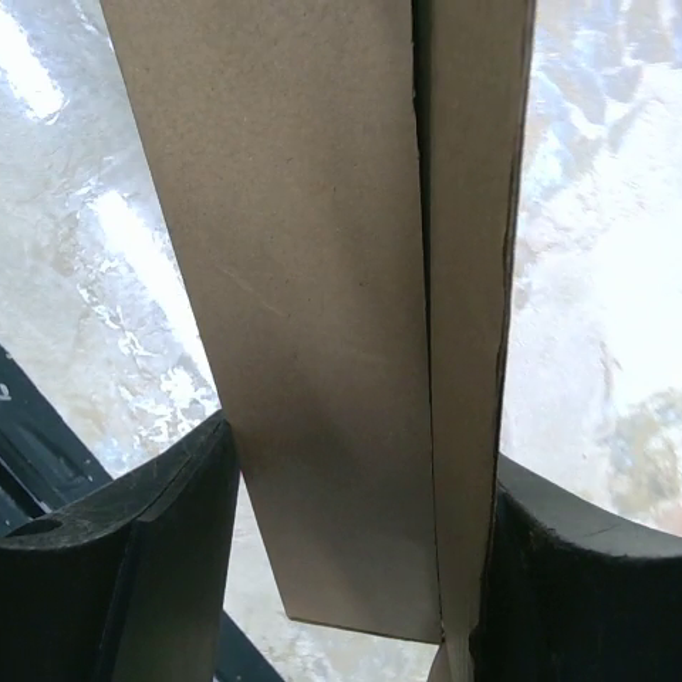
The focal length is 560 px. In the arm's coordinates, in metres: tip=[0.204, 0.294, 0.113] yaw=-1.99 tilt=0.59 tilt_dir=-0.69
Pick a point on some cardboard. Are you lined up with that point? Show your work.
Cardboard: pixel (272, 105)
Spot straight below the gripper: (337, 416)
Error right in the image ≈ -0.017 m
Error up in the image ≈ 0.072 m
Image right, in the arm's axes = (cos(yaw), sin(yaw)) = (cos(-1.99), sin(-1.99)) = (-0.407, -0.913)
Image up, in the arm's axes = (-sin(yaw), cos(yaw)) = (0.913, -0.407)
Move = error right × image right + error up × image up = -0.017 × (-0.407, -0.913) + 0.072 × (0.913, -0.407) = (0.073, -0.014) m
Target = tip + move = (0.204, 0.294) + (0.073, -0.014) = (0.277, 0.280) m
Distance to move = √(0.073² + (-0.014)²) = 0.074 m
Lined up (within 0.02 m)? 0.074 ≥ 0.02, so no
